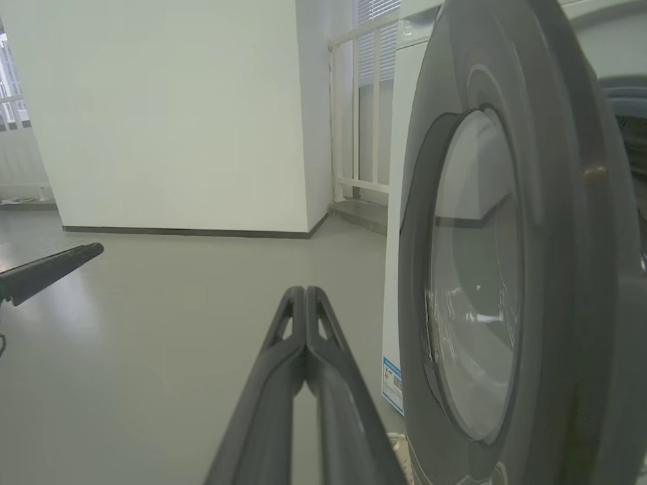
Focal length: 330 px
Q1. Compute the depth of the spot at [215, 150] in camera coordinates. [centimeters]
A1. Around 178.6 centimeters.

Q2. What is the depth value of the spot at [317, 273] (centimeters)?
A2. Maybe 141.4 centimeters.

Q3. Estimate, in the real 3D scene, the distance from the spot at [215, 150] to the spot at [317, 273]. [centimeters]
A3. Best guess: 94.7 centimeters.

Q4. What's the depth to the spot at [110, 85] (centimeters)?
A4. Approximately 170.4 centimeters.

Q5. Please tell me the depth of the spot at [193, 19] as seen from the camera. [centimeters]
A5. 153.9 centimeters.

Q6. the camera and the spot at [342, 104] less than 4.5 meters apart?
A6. Yep.

